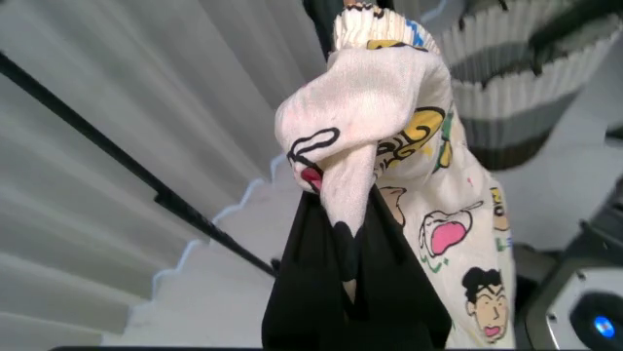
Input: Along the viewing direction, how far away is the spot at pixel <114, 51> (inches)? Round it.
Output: Around 39in
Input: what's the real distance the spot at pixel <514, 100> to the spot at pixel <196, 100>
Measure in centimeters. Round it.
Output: Around 107cm
